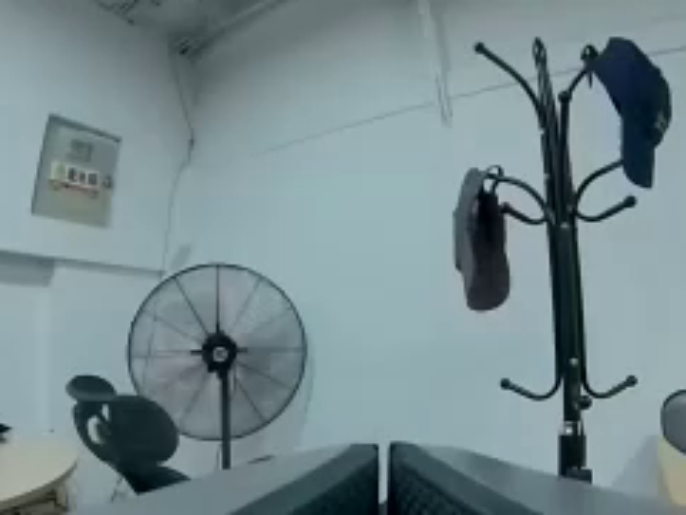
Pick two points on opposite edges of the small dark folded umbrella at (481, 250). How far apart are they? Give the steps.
Physical span ≈ 30.6 cm
Edges: (481, 172), (481, 311)
Span in the image = 311 - 172 = 139 px
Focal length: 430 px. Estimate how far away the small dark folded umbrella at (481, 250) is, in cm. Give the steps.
Distance from the camera = focal length * physical span / span in the image = 430 * 30.6 / 139 = 94.7 cm
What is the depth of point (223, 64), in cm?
286.4
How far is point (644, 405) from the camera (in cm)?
138.1
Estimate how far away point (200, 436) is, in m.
1.971
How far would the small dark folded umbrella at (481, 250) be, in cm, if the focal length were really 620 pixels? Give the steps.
Distance from the camera = focal length * physical span / span in the image = 620 * 30.6 / 139 = 136.5 cm
